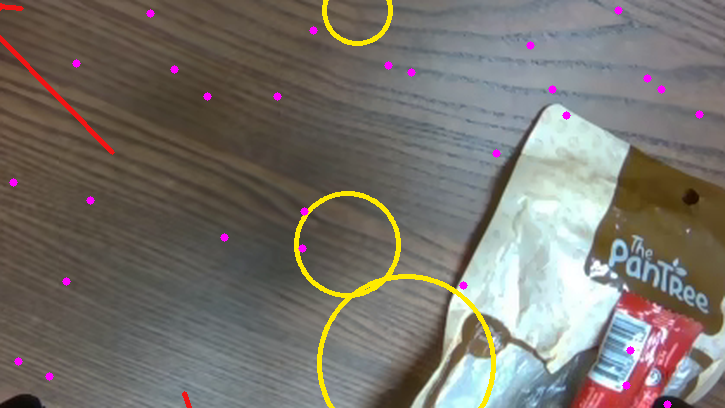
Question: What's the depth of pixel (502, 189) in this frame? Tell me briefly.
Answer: 265 millimeters from the camera.

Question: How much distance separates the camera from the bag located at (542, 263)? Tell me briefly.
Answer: Estimated at 250 millimeters.

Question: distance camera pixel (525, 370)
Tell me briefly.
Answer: 264 millimeters, roughly.

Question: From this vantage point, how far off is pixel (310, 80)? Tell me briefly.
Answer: That's 253 millimeters.

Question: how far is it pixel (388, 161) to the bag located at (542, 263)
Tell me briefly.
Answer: Best guess: 82 millimeters.

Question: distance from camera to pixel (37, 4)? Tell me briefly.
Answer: 244 millimeters, roughly.

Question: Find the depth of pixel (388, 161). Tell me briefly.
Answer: Pixel (388, 161) sits about 261 millimeters away.

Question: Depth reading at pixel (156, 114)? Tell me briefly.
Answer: Somewhere near 255 millimeters.

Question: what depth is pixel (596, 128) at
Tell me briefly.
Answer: 260 millimeters or so.

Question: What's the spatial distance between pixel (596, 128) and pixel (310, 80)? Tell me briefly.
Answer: My estimate is 130 millimeters.

